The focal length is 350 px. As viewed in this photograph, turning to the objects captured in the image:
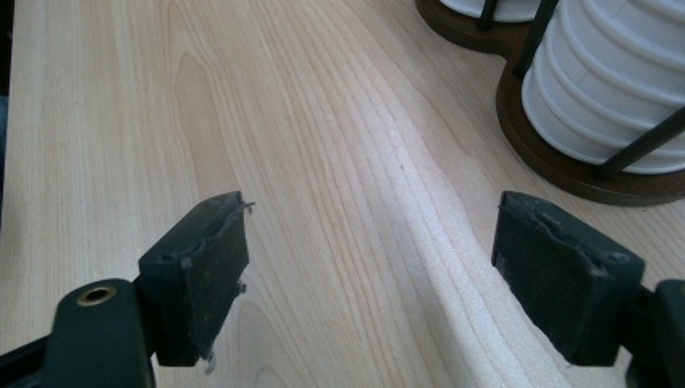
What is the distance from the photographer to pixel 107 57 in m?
0.246

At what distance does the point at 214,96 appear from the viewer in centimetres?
21.8

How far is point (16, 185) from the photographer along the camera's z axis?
20.9 cm

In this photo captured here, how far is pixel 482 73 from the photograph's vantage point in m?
0.198

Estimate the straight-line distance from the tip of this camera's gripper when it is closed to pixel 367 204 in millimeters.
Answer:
63

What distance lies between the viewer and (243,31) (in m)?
0.238

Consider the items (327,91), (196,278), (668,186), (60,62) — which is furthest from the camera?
(60,62)

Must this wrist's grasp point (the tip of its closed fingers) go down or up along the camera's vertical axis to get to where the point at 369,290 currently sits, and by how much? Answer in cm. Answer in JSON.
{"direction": "down", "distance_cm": 3.7}

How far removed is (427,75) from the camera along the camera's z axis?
203 millimetres

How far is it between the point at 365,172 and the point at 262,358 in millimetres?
100

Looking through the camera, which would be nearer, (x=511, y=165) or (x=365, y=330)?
(x=365, y=330)

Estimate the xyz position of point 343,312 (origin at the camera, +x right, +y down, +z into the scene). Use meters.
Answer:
(0.001, 0.053, 0.155)

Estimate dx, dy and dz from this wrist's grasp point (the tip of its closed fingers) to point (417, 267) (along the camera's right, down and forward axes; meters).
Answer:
(0.026, 0.027, 0.047)

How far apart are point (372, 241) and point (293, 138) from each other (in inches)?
2.92

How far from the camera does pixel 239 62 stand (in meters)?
0.227

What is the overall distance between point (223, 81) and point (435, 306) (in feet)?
0.591

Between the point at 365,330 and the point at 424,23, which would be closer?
the point at 365,330

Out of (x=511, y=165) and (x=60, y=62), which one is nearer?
(x=511, y=165)

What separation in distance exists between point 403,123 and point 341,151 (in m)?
0.037

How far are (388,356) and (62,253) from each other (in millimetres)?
178

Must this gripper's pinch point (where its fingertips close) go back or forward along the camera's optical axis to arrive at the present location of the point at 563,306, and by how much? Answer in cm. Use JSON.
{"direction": "back", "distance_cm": 4.1}

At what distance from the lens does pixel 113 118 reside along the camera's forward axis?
22.1 cm

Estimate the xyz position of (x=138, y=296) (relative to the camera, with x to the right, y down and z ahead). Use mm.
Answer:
(-38, 19, 65)

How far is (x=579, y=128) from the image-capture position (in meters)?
0.142

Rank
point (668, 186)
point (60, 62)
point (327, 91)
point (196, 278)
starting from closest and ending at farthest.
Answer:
point (196, 278) < point (668, 186) < point (327, 91) < point (60, 62)

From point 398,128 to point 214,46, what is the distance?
141 millimetres

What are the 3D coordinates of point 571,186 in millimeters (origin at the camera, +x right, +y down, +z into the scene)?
(105, -3, 160)
